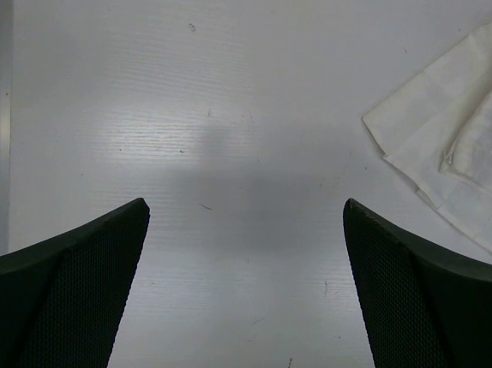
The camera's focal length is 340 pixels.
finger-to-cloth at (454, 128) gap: 30.1 centimeters
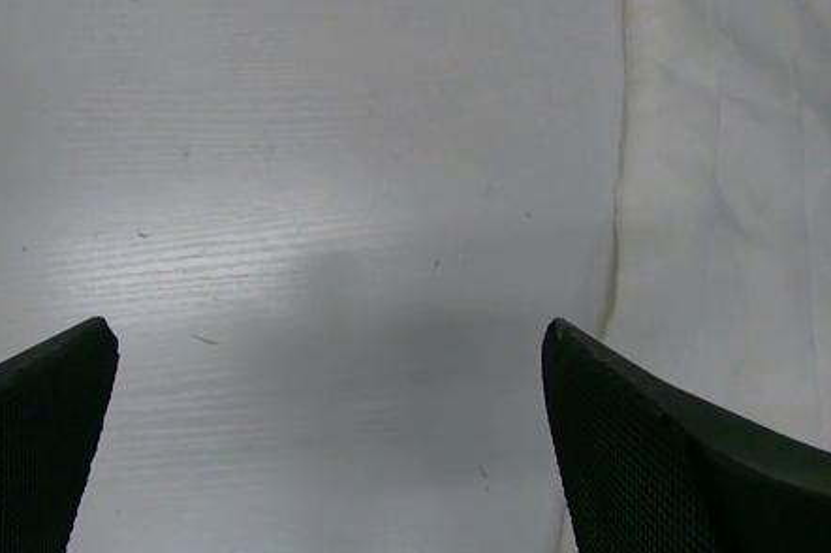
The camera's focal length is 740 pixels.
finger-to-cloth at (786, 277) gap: 30.5 centimeters
